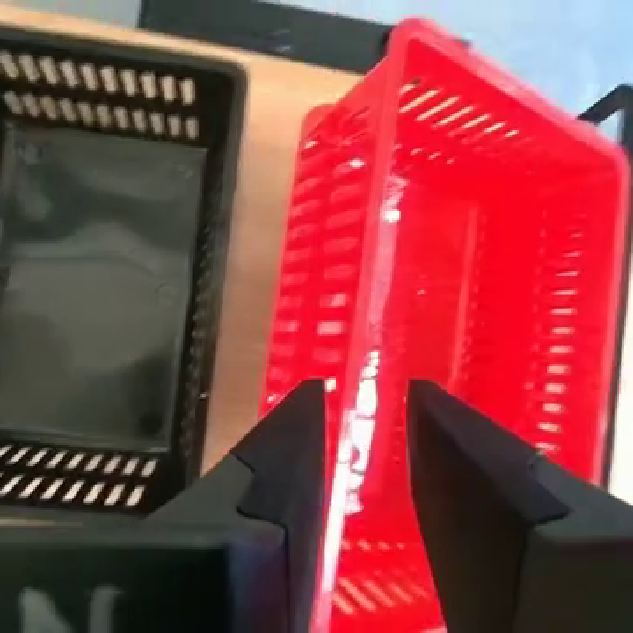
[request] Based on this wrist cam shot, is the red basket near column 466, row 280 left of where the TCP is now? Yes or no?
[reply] No
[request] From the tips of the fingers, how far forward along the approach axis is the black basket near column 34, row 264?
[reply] 131 millimeters
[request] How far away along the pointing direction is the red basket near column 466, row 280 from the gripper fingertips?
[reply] 130 millimeters
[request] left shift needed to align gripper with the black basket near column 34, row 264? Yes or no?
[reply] Yes
